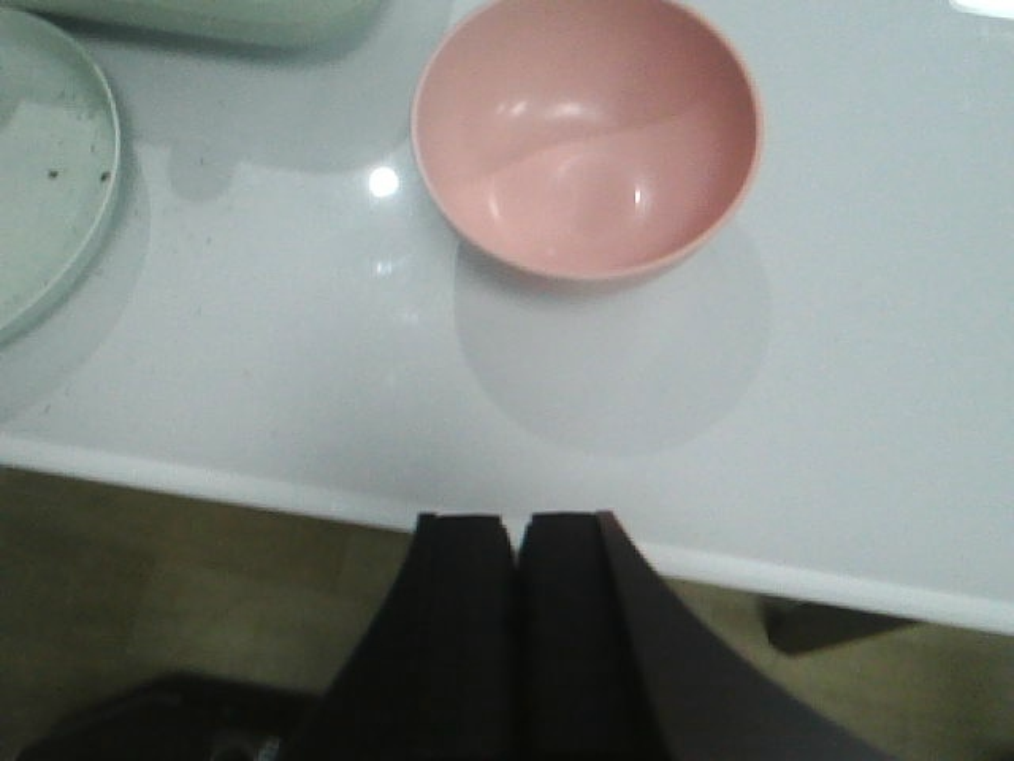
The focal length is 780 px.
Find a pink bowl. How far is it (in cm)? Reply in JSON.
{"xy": [587, 130], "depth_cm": 36.0}
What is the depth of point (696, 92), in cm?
34.0
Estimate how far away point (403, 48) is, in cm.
39.0
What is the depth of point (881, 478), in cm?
31.4
